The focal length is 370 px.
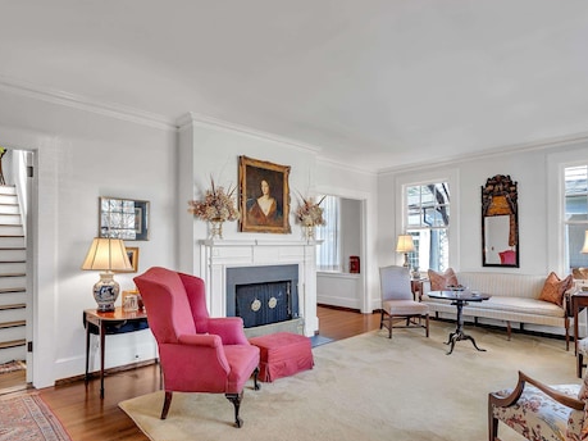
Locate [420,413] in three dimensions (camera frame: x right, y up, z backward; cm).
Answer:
(96, -146, -270)

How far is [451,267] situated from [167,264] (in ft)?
14.5

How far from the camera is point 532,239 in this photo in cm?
520

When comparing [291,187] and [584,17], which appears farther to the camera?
[291,187]

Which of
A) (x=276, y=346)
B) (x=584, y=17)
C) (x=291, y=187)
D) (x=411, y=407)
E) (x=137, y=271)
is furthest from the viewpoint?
(x=291, y=187)

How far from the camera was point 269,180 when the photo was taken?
4.91 m

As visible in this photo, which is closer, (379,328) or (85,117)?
(85,117)

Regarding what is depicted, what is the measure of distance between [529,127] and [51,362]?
5.81 meters

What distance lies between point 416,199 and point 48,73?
18.0 ft

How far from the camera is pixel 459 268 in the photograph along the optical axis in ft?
19.5

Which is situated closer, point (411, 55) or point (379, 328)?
point (411, 55)

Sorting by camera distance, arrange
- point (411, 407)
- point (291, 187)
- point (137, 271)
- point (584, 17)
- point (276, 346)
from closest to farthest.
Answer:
point (584, 17), point (411, 407), point (276, 346), point (137, 271), point (291, 187)

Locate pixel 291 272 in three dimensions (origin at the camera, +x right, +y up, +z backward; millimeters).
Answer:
(-21, -717, -5090)

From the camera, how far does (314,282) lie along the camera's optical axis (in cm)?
537

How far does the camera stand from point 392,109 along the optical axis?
13.2ft

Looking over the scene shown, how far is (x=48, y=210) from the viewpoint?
3.59 metres

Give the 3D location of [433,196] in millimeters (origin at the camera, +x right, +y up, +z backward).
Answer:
(2466, 405, -6465)

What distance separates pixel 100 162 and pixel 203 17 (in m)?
2.09

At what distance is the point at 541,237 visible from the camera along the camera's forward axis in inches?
201

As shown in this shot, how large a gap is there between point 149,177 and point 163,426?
259 cm

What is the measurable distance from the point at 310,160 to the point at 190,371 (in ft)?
11.6

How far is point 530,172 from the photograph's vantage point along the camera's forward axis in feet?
17.3

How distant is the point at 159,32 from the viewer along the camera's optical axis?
2.70m
